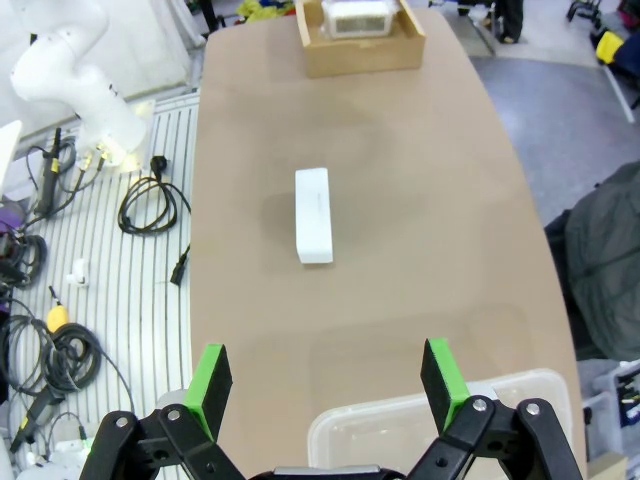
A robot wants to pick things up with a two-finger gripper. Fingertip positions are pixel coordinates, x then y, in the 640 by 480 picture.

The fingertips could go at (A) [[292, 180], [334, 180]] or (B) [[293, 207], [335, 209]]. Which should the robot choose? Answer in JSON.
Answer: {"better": "B", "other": "off_balance"}

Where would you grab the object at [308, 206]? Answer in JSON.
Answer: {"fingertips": [[292, 218], [337, 215]]}

